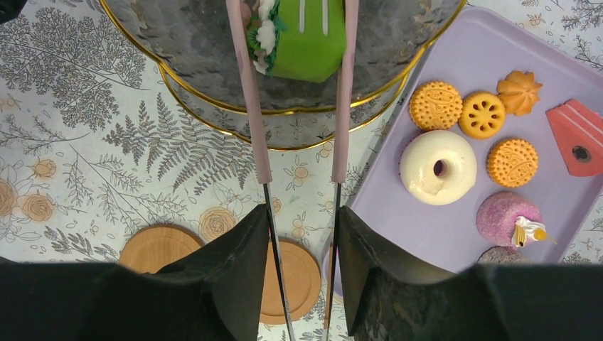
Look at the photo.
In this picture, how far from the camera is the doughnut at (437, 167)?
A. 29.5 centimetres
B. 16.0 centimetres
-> A
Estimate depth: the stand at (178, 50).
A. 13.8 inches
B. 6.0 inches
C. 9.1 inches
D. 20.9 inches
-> B
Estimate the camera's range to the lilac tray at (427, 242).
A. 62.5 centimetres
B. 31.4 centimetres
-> B
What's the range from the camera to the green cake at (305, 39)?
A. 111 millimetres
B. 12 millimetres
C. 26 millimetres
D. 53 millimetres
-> A
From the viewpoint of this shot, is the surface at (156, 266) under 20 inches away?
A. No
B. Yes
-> B
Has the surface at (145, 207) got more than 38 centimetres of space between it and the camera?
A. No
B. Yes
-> A
